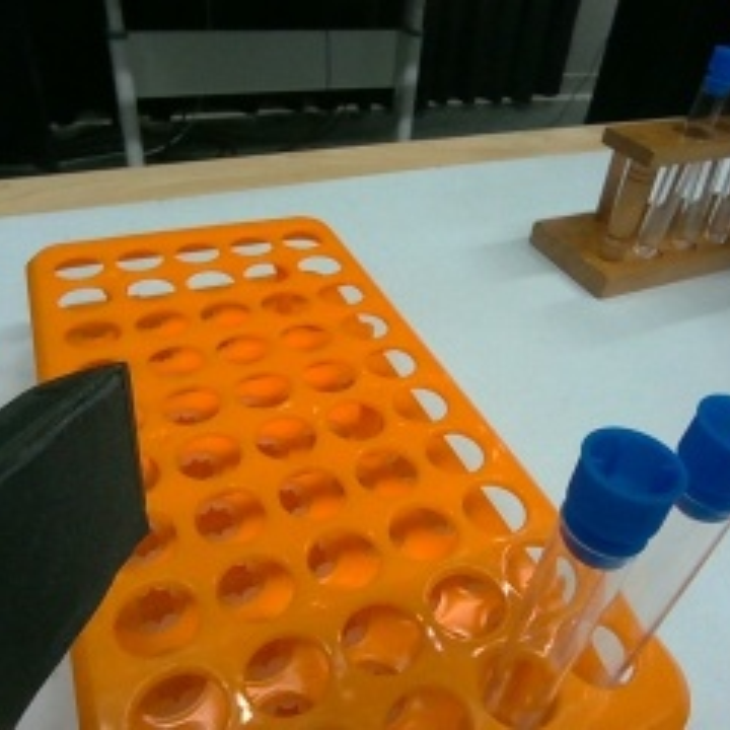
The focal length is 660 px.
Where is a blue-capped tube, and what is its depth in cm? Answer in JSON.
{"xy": [628, 472], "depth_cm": 10.6}
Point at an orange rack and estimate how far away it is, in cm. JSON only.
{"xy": [311, 600], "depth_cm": 15.4}
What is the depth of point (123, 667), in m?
0.137
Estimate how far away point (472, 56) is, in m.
2.447
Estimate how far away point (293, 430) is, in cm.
19.9
